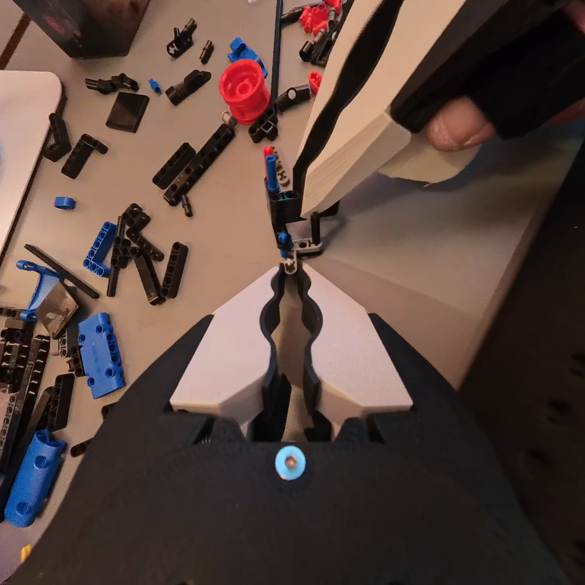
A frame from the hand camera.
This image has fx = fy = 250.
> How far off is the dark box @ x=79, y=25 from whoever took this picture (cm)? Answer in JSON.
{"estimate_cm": 20.1}
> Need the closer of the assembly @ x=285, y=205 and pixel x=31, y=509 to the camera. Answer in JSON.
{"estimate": "assembly @ x=285, y=205"}
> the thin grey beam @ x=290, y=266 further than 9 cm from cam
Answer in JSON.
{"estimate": true}
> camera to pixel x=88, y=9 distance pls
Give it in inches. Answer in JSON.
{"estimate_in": 7.4}
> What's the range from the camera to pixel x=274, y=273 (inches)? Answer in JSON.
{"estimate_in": 4.8}
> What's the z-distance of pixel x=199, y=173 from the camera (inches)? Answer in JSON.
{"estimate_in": 7.1}
